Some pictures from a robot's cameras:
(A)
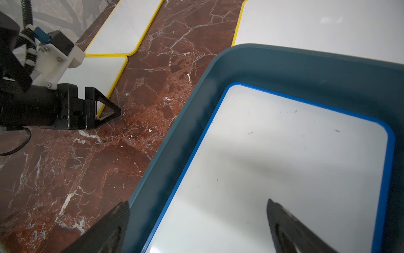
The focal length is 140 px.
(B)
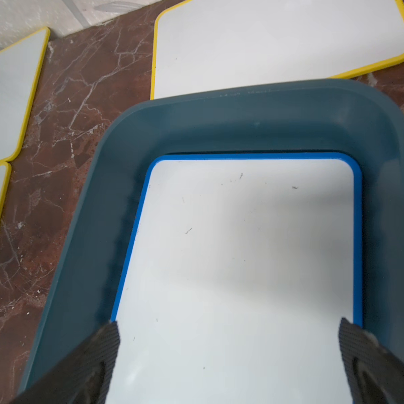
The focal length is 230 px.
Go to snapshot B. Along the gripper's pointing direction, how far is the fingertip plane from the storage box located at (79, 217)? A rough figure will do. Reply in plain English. Estimated 110 millimetres.
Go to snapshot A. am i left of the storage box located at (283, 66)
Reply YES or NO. YES
